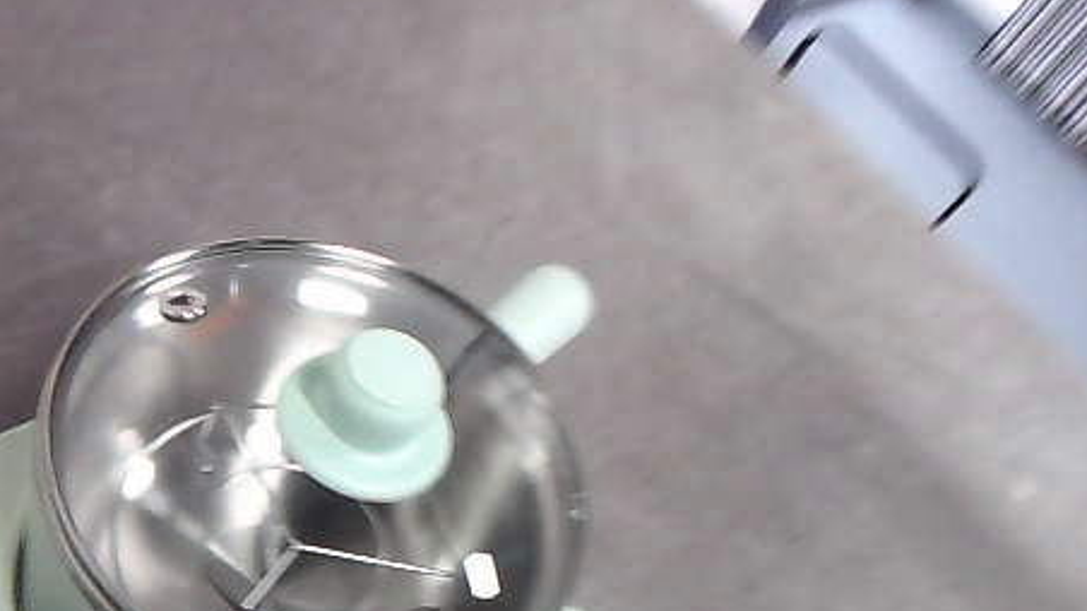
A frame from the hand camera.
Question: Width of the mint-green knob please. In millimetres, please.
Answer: 43 mm

